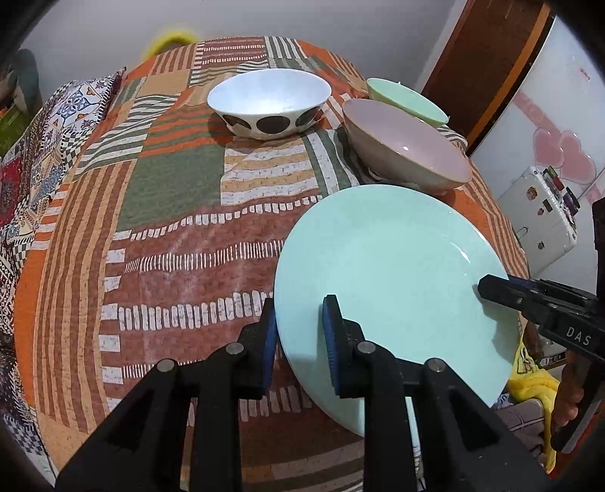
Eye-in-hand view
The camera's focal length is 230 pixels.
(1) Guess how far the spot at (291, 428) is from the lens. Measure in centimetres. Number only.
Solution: 10.3
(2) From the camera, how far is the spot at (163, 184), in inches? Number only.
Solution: 7.5
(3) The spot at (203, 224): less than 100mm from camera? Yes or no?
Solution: No
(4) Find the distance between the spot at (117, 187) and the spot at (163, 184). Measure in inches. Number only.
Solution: 2.4
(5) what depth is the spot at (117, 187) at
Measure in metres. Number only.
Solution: 0.183
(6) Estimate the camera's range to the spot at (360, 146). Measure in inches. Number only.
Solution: 7.5
